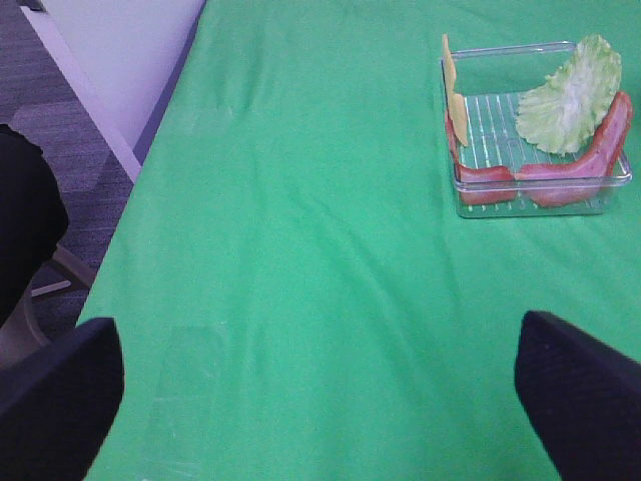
Operator: Is pixel (129,459) nearer the camera than pixel (82,169) is?
(A) Yes (B) No
Robot: (A) Yes
Operator: Who is nearer to the camera, pixel (26,364) or pixel (460,308)?
(A) pixel (26,364) (B) pixel (460,308)
Robot: (A) pixel (26,364)
Operator: pixel (268,248) vs pixel (410,71), which is further away
(A) pixel (268,248) (B) pixel (410,71)
Robot: (B) pixel (410,71)
Operator: I want to know how far pixel (91,308) is from the camera.
(A) 33.1 inches (B) 17.2 inches
Robot: (B) 17.2 inches
